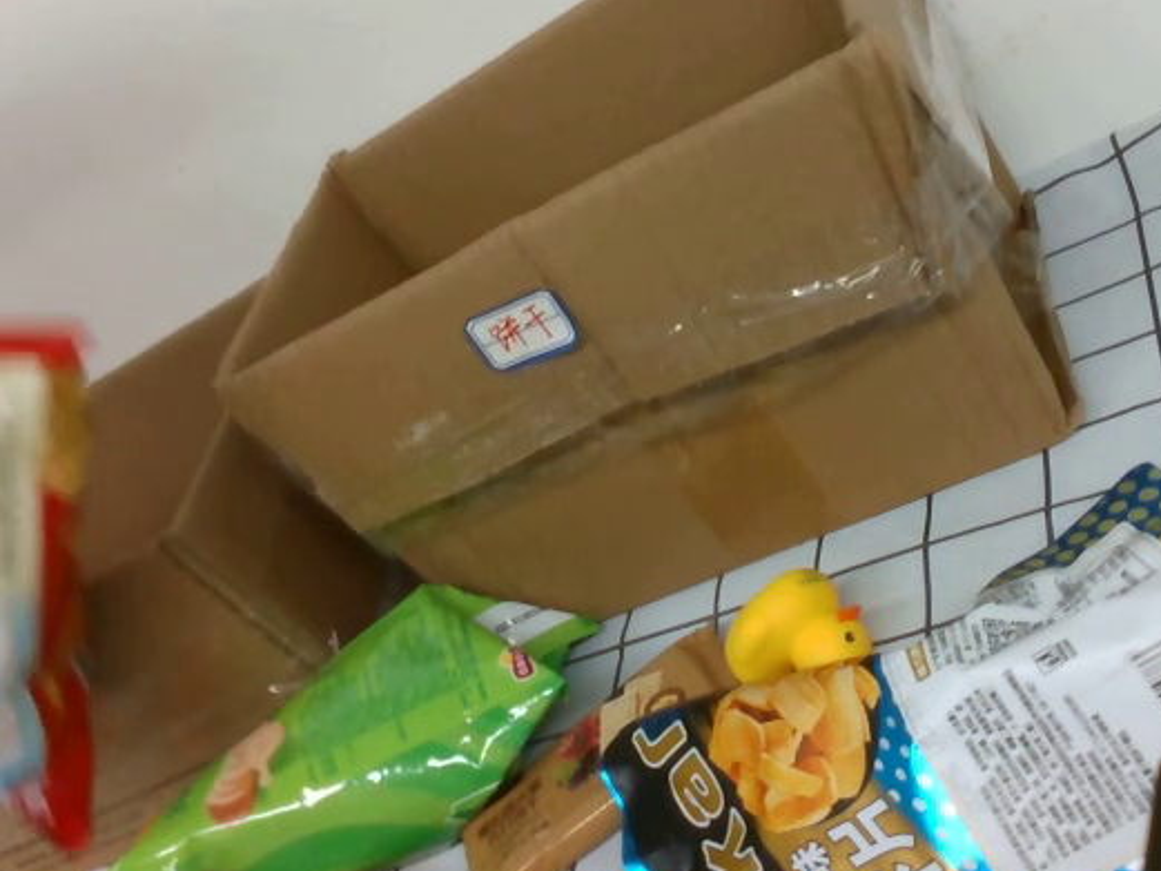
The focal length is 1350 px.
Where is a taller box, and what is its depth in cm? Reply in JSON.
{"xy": [671, 301], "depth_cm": 46.3}
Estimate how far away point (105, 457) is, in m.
0.778
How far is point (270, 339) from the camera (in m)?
0.551
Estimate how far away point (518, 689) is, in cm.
50.7
